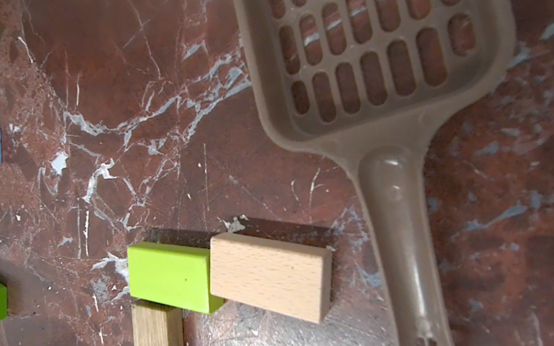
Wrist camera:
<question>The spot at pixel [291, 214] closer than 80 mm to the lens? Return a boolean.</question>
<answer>False</answer>
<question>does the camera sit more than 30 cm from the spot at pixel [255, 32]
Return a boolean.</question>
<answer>False</answer>
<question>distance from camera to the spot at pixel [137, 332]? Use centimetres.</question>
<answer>21.4</answer>
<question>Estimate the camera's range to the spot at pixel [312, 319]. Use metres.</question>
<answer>0.168</answer>
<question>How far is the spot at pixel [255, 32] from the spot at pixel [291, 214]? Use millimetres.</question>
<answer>82</answer>
